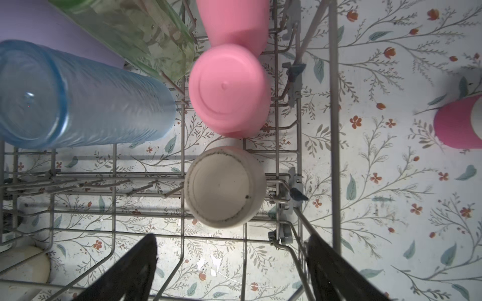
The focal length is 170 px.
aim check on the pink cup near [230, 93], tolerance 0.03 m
nope
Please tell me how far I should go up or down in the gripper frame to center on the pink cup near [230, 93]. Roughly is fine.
6 cm up
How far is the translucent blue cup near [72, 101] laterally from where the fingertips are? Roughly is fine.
10 cm left
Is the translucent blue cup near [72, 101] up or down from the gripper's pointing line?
up
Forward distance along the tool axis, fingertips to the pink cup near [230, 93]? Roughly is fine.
around 7 cm
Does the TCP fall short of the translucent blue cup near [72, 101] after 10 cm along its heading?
nope
